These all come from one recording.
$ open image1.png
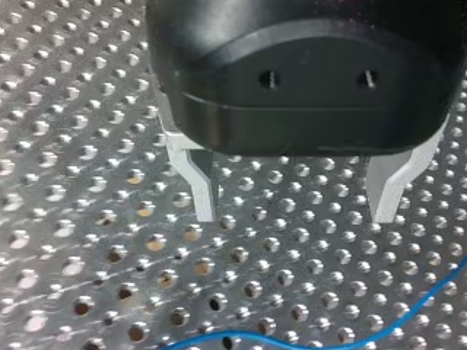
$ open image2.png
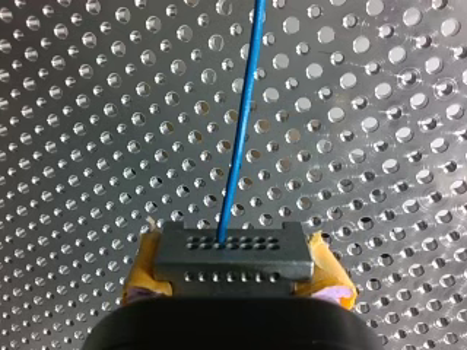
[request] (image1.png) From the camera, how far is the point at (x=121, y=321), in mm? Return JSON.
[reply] {"estimate_mm": 211}
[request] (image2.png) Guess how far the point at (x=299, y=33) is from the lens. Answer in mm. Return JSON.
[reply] {"estimate_mm": 251}
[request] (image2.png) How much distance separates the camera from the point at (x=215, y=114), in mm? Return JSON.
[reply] {"estimate_mm": 278}
